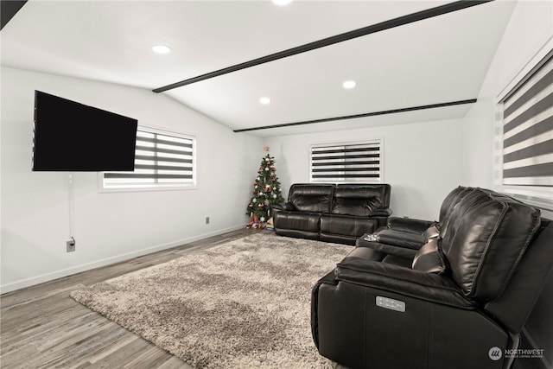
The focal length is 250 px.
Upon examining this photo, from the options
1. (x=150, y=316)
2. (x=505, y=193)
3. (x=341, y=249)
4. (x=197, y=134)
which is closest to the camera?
(x=150, y=316)

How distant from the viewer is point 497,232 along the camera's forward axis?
1.12 metres

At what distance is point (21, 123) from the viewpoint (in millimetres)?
2758

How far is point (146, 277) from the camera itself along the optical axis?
2.93m

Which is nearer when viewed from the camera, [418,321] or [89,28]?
[418,321]

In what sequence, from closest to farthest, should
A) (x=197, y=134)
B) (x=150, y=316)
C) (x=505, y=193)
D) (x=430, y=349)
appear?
(x=430, y=349), (x=150, y=316), (x=505, y=193), (x=197, y=134)

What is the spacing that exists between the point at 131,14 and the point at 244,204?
4.46 metres

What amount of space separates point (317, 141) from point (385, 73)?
111 inches

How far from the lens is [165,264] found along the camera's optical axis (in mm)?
3361

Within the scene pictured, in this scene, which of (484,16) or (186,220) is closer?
(484,16)

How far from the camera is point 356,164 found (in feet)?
18.3

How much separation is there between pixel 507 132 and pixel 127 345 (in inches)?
150

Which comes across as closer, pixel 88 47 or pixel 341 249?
pixel 88 47

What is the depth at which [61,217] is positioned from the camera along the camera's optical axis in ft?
10.1

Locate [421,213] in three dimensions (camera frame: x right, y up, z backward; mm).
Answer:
(2846, -561, -4992)

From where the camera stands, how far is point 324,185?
5.34 m

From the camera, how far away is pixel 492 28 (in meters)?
2.29

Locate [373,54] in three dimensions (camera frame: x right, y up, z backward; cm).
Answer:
(109, 145, -284)

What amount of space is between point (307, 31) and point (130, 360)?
3013 millimetres

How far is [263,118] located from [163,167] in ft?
6.84

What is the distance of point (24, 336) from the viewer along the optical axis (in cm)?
191

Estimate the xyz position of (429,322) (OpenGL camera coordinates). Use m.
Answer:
(0.74, -0.67, -1.23)

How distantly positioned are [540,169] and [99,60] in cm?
419
